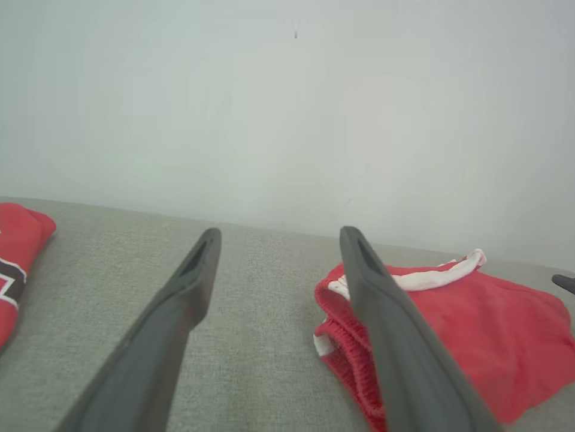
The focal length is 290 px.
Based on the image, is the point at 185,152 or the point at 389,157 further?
the point at 389,157

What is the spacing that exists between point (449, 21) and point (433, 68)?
6.7 centimetres

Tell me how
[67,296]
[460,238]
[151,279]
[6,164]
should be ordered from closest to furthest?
1. [67,296]
2. [151,279]
3. [6,164]
4. [460,238]

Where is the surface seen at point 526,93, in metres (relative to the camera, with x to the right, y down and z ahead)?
(0.423, -0.215, 0.508)

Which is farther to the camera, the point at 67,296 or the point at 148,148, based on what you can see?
the point at 148,148

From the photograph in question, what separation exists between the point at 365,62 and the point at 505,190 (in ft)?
1.313

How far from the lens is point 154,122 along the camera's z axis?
0.429m

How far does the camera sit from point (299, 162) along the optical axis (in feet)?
1.624

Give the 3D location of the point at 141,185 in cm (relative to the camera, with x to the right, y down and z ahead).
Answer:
(-24.0, -5.0, 46.8)

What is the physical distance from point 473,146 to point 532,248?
338 millimetres

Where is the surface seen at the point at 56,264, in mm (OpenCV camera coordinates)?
(-192, 41, 232)

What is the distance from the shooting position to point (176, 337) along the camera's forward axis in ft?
0.228

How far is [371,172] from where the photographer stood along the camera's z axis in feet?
1.725

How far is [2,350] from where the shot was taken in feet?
0.533

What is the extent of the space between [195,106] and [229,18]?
12.9cm

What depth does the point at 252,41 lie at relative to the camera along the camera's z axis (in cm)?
40.3

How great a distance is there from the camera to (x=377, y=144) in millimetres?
503

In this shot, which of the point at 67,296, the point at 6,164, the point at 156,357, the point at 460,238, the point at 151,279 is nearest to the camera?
the point at 156,357

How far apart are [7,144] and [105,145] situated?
0.145 metres

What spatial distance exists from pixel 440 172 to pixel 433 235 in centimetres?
13.9

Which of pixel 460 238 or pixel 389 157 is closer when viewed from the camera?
pixel 389 157

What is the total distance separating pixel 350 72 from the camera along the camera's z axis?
44.4 centimetres

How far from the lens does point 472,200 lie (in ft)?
1.933
